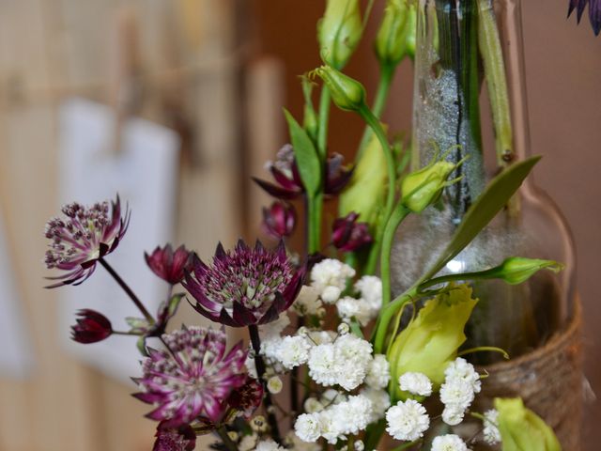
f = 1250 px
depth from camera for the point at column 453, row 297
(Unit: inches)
Roughly 15.0 in from the viewpoint.
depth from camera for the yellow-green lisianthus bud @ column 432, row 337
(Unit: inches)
Roughly 15.0 in from the viewpoint.
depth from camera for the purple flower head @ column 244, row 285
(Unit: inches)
Roughly 13.8 in from the viewpoint.
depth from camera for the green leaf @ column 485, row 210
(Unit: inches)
Roughly 13.6 in from the viewpoint.
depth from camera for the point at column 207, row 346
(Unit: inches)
Roughly 13.4 in from the viewpoint.
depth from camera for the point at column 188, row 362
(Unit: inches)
Roughly 13.3 in from the viewpoint.
